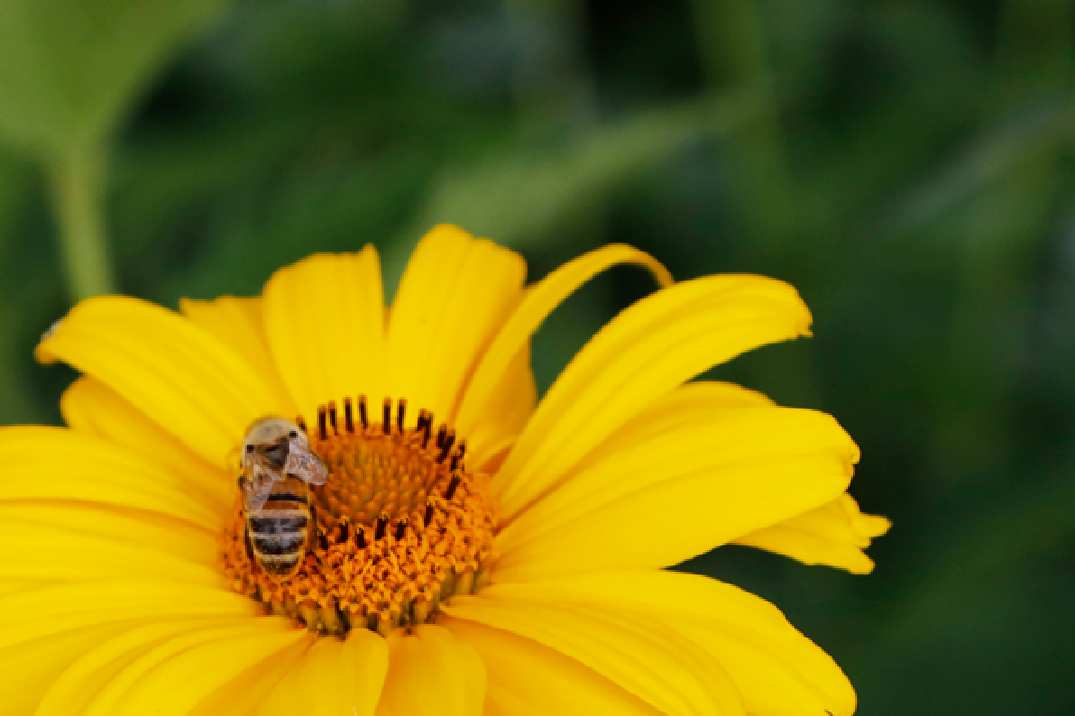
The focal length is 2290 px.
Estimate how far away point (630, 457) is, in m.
0.169
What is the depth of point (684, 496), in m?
0.166
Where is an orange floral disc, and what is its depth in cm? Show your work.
Location: (379, 525)
Edges: (280, 614), (462, 442)
Span in pixels = sqrt((462 - 280)^2 + (614 - 442)^2) = 250 px
Real span ≈ 2.0 cm
Distance from the camera = focal length * real span / span in pixels = 2290 * 2.0 / 250 = 18.3 cm
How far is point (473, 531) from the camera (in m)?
0.180
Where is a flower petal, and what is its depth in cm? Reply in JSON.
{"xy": [22, 651], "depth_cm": 16.8}
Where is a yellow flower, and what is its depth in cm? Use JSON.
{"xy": [376, 597], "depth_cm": 17.7}
